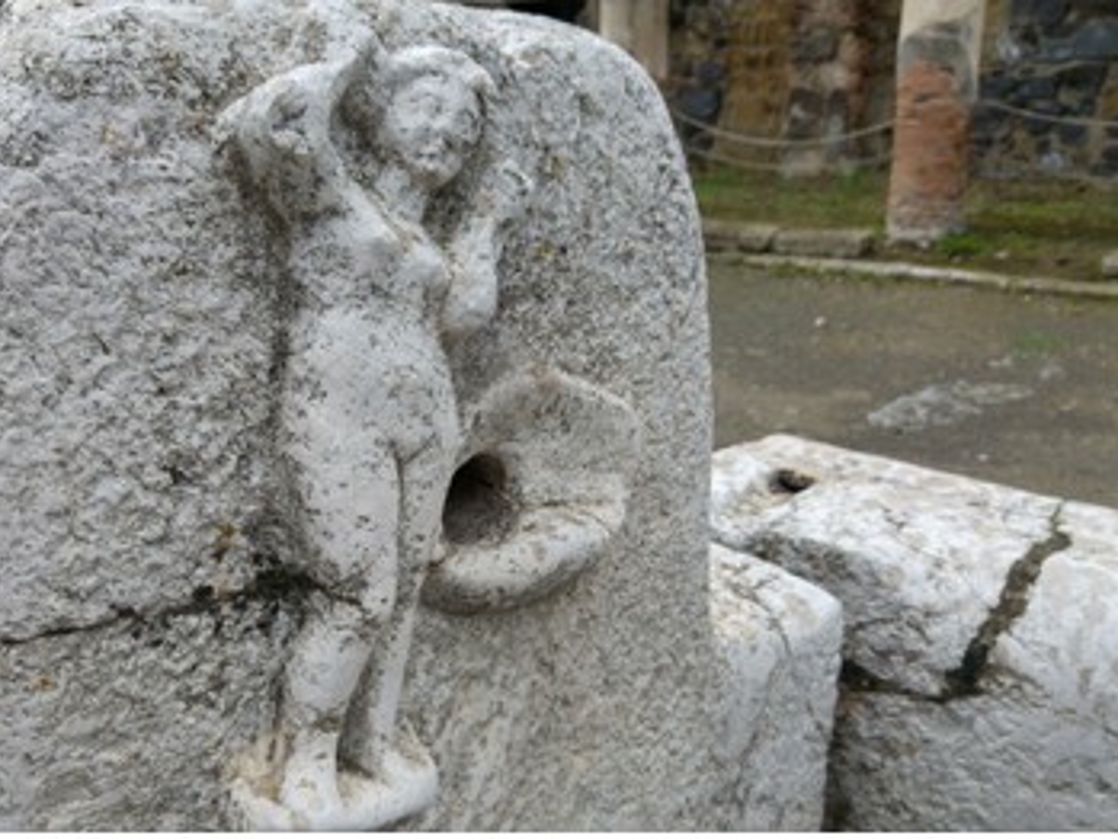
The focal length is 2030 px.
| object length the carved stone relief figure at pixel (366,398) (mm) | 410 |
